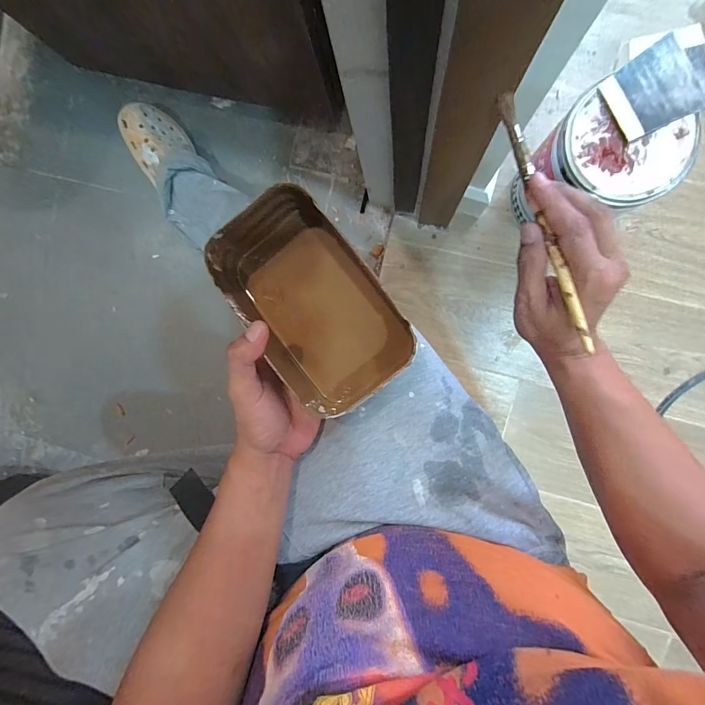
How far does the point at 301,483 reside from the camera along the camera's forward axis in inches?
13.98

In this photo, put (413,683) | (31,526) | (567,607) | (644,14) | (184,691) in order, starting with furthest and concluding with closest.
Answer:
(644,14) → (31,526) → (567,607) → (184,691) → (413,683)

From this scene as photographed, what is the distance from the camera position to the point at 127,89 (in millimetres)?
765

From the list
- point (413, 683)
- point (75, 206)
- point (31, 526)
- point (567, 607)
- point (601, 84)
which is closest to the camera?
point (413, 683)

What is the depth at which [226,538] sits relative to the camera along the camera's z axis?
289mm

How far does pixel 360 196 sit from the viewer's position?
2.374 feet

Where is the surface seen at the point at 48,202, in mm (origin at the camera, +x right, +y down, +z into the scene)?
(-692, -342, 817)

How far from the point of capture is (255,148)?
0.746 m

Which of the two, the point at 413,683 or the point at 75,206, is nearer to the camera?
the point at 413,683

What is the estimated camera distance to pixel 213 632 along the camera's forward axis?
26.3 cm

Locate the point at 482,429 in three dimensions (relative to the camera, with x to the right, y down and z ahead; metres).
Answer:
(0.133, 0.078, 0.366)

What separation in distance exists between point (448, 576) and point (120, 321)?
84.4cm

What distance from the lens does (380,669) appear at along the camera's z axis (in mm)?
225

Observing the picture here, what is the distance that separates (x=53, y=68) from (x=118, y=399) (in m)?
0.739

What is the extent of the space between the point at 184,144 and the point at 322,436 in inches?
26.69

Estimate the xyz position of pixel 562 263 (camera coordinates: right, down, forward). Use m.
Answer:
(0.162, -0.069, 0.276)

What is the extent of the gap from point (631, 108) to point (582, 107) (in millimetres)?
57

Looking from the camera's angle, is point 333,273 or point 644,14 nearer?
point 333,273

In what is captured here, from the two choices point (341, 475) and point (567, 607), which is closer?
point (567, 607)

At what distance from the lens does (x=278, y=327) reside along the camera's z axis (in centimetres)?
34.6

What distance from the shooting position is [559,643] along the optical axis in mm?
242

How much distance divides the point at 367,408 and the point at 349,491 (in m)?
0.081

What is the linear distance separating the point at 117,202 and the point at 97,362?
1.187ft
